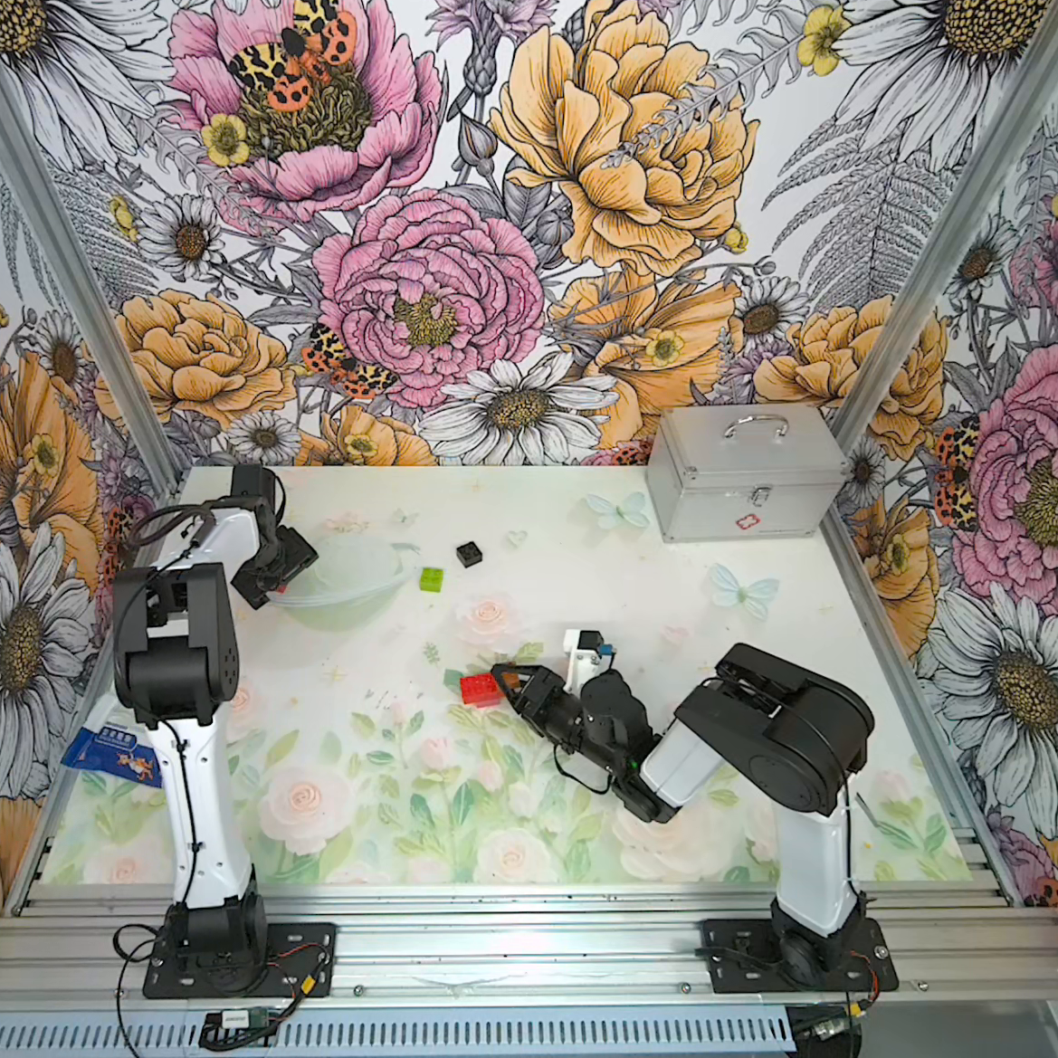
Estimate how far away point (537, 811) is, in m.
0.86
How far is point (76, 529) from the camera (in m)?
0.99
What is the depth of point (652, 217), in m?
0.93
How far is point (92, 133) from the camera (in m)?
0.84
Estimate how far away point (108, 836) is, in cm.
84.3
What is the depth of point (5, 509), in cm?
84.1
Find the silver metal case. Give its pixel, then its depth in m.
(744, 471), 1.053 m
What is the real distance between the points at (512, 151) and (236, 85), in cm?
33.5
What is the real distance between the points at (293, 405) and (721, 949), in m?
0.98
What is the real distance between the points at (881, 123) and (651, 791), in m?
0.84
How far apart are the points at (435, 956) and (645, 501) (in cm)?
76.8
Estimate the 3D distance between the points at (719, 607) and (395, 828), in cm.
58.1
